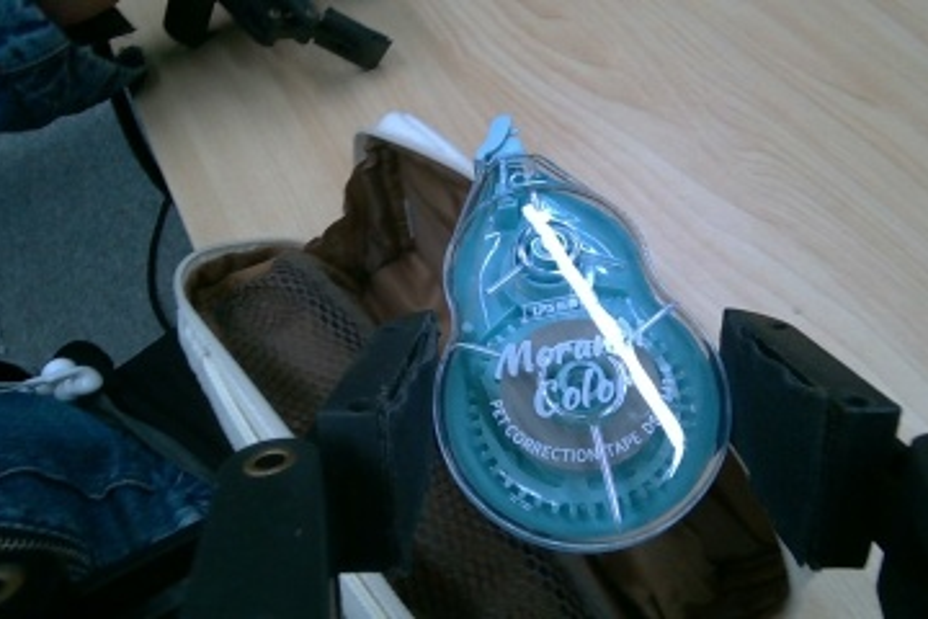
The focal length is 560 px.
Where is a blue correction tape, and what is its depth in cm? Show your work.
Position in the image: (581, 393)
Opposite edges: (435, 422), (651, 276)
Apparent span = √((651 - 435)² + (422 - 276)²) = 261 px
True span ≈ 4.0 cm
Depth = focal length × true span / apparent span = 560 × 4.0 / 261 = 8.6 cm
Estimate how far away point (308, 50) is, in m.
0.361
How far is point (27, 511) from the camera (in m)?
0.213
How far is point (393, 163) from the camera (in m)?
0.225
